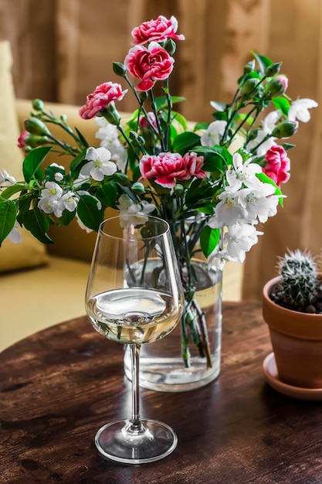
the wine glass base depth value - 104.0 centimeters
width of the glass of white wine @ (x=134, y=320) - 8.1 centimeters
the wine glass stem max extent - 8.2 centimeters
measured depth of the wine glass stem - 103.7 centimeters
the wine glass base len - 7.6 centimeters
